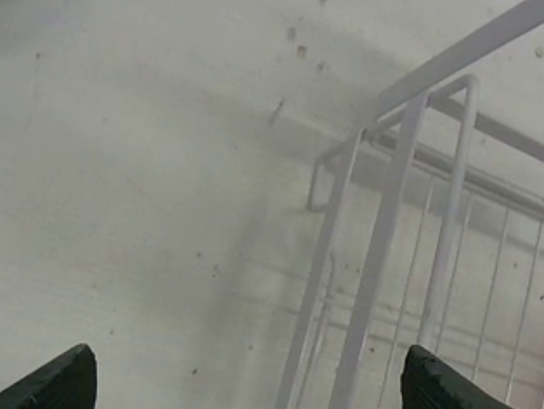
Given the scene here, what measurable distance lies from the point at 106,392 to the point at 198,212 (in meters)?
0.102

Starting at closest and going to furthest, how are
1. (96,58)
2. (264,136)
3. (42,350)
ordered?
(42,350), (96,58), (264,136)

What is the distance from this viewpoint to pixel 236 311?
1.163 feet

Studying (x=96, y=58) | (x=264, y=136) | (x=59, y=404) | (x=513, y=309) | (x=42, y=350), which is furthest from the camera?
(x=513, y=309)

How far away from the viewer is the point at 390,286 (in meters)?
0.395

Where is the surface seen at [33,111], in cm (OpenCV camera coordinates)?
(-11.4, -4.4, 33.1)

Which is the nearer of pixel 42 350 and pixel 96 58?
pixel 42 350

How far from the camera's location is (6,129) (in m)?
0.325

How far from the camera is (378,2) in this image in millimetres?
423

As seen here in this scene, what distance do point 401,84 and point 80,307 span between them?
0.186 meters

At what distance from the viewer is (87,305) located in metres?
0.325

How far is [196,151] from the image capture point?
0.361 meters

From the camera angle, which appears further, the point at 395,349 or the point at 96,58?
the point at 395,349

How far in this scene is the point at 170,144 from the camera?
356 millimetres

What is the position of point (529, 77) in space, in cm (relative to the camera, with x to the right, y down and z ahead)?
(17.3, -8.5, 46.3)

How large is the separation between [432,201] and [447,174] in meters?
0.022

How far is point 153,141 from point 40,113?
0.182 feet

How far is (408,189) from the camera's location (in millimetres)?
410

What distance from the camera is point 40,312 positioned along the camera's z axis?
31.6cm

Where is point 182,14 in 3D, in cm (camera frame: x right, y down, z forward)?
(-4.7, -9.9, 37.1)

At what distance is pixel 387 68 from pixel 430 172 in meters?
0.068

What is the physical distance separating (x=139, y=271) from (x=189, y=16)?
0.454 ft
